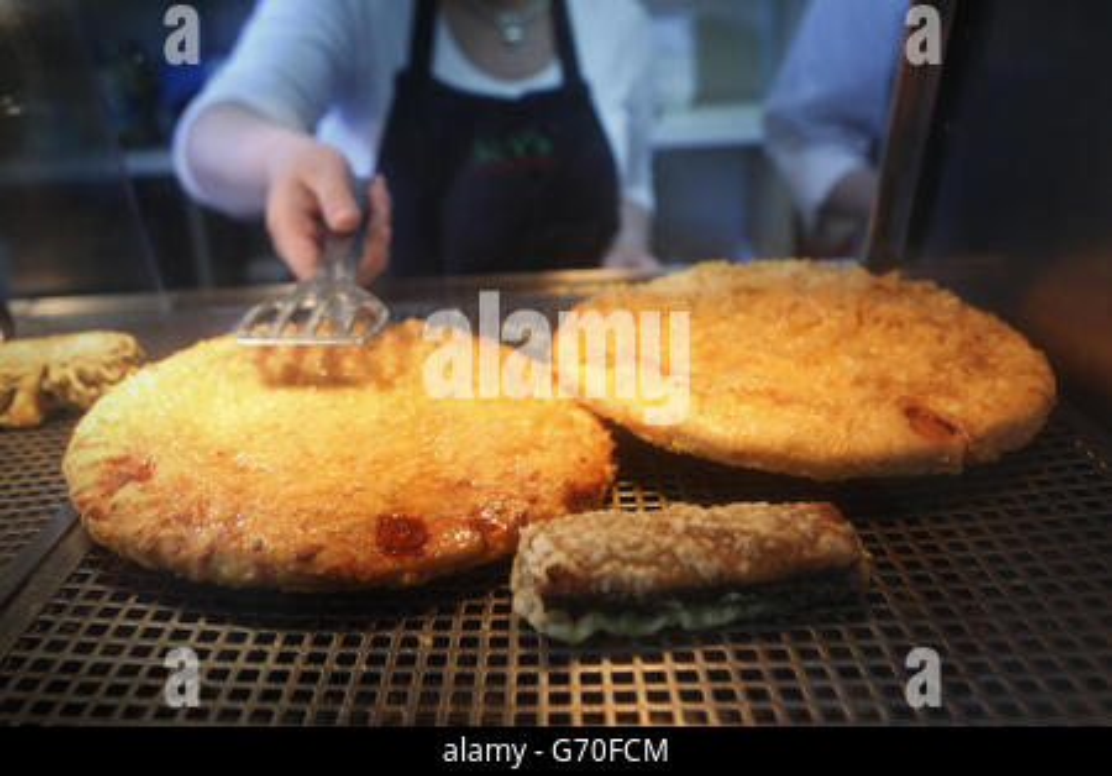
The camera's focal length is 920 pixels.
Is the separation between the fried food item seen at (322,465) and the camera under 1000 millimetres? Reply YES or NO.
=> YES
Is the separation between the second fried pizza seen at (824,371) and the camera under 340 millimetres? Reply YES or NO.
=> NO
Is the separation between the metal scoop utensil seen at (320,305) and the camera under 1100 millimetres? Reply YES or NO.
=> YES
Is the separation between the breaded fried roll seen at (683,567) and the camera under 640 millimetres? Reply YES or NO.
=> YES
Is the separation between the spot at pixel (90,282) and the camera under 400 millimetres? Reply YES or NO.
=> NO
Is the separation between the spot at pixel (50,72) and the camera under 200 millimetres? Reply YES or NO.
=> NO
